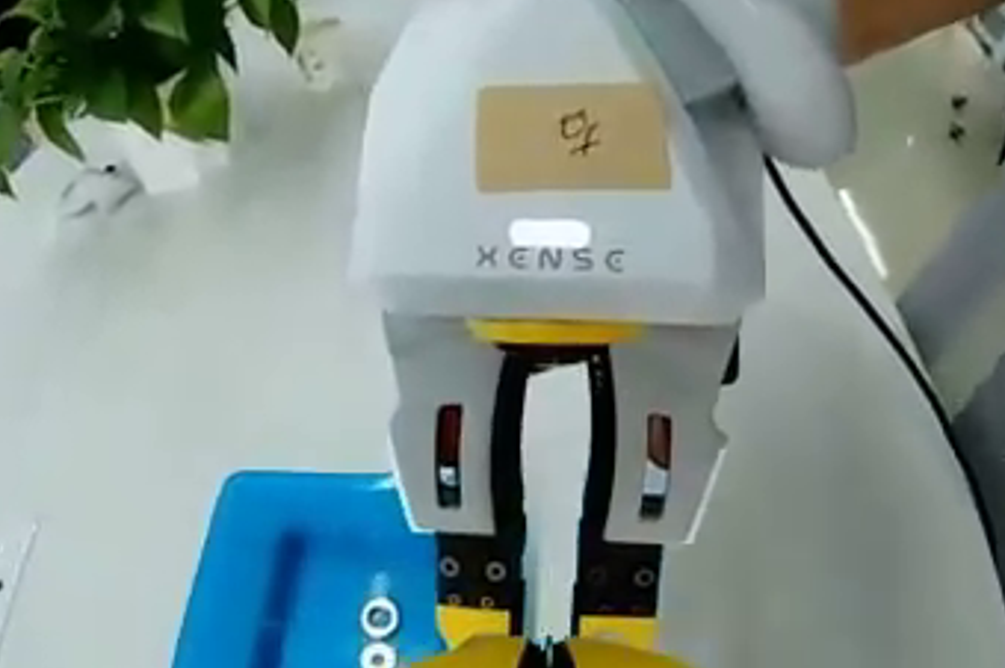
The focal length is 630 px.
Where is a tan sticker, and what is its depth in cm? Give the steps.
Pixel: (545, 134)
Endpoints: (477, 137), (666, 137)
Size in the image = 666 - 477 = 189 px
Actual size ≈ 2.5 cm
Depth = focal length * actual size / size in the image = 630 * 2.5 / 189 = 8.3 cm
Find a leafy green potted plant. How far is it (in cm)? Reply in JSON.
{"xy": [119, 42], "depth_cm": 39.4}
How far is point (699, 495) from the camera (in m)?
0.153
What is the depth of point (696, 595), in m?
0.260
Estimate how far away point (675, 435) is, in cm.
15.0
